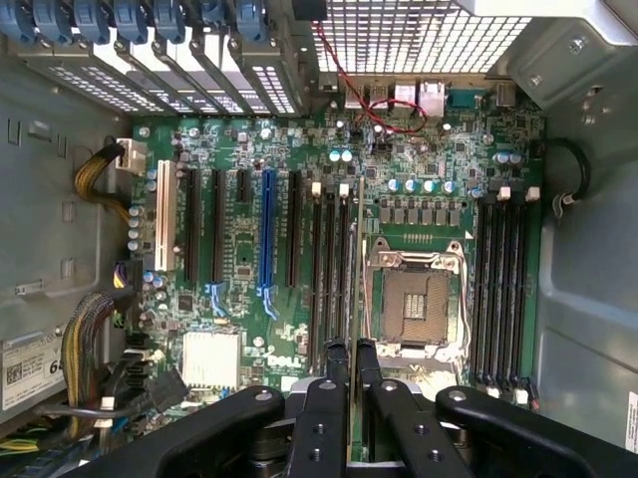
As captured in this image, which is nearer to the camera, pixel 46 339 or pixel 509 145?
pixel 46 339

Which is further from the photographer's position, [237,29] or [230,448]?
[237,29]

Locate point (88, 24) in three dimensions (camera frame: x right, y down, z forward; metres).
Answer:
(-0.113, -0.108, 0.190)

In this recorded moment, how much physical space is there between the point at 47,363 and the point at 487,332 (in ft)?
1.002

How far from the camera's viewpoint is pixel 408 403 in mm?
99

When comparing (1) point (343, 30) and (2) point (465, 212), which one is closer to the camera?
(1) point (343, 30)

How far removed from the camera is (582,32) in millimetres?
169

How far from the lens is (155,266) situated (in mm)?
303

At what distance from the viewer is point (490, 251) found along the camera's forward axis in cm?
29.3

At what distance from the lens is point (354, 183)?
0.303m

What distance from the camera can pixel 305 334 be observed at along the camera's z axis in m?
0.311

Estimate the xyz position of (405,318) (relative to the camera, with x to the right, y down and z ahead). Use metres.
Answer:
(0.067, 0.057, 0.301)

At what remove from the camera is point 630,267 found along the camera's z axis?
0.199m

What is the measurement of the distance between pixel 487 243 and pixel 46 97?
1.027 ft

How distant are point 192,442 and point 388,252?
0.233 meters

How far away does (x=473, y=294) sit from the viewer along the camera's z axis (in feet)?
0.976

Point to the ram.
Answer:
[357,267]

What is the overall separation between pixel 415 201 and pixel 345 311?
3.93 inches

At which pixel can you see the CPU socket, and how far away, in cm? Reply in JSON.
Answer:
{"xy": [415, 300], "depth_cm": 30.0}
